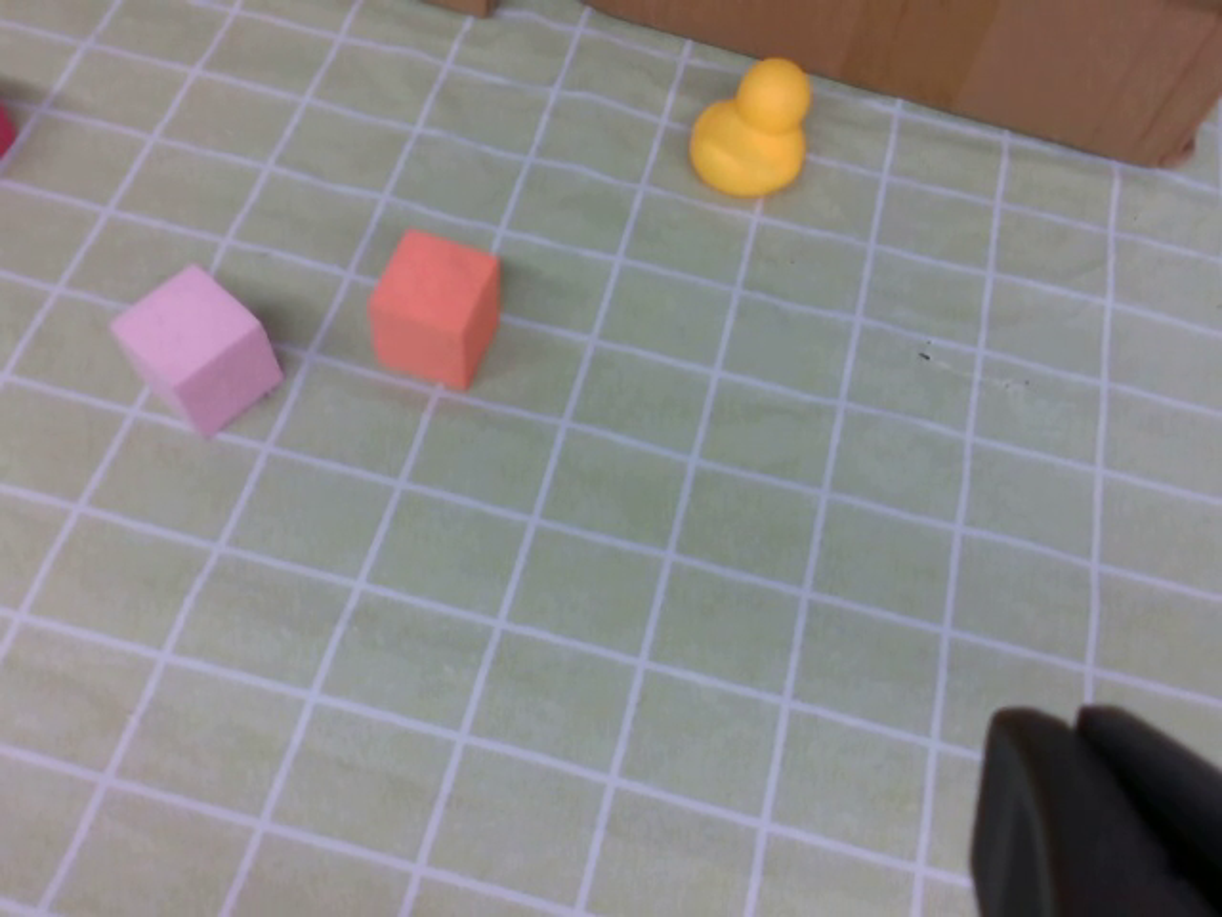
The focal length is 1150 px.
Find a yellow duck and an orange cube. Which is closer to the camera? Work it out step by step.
Yellow duck: pixel (749, 142), depth ≈ 46.1 cm
Orange cube: pixel (434, 304), depth ≈ 39.4 cm
Comparison: 39.4 < 46.1
Closer to the camera: orange cube
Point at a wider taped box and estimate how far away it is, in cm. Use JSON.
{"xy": [1110, 77], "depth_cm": 47.0}
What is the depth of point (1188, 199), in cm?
49.9
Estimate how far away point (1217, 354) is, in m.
0.458
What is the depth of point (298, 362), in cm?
41.9
